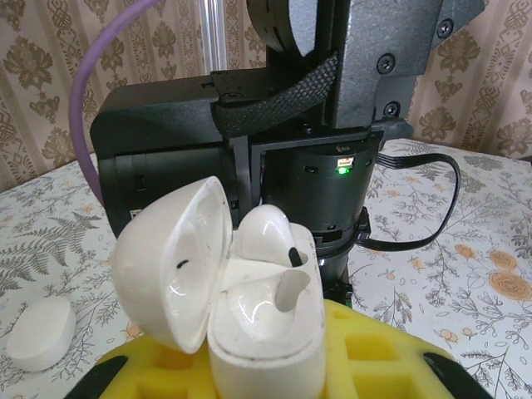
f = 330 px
What gripper opening do I need for the white pebble (centimeters)?
Answer:
4.7
What's farther from the viewpoint: the white pebble or the white charging case?
Answer:
white pebble
